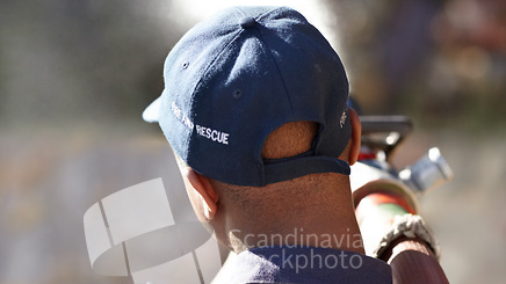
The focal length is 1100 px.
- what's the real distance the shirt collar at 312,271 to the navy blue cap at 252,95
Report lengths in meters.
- 0.195 meters
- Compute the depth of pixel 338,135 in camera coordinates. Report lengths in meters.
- 1.186 meters
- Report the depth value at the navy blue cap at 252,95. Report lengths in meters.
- 1.139 meters
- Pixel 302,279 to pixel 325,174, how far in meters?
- 0.119 meters
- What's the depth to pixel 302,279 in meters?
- 1.154 meters
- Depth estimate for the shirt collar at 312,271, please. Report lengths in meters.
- 1.156 meters
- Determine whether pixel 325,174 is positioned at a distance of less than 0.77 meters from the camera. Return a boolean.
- false
